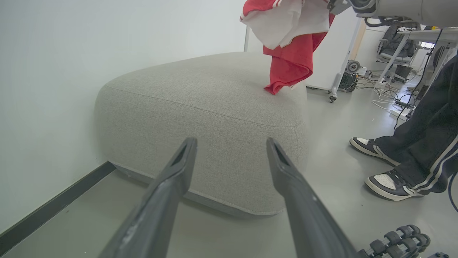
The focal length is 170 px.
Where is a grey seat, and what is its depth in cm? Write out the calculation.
Position in the image: (200, 93)
Edge pixels: (107, 83), (307, 157)
Size in the image = √((307 − 107)² + (157 − 83)²) = 213 px
True size ≈ 50.5 cm
Distance = focal length × true size / size in the image = 170 × 50.5 / 213 = 40.3 cm
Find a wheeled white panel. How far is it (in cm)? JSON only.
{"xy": [340, 71], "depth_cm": 149.8}
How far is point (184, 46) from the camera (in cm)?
75.6
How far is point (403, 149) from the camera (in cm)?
75.5
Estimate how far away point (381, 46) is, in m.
2.771
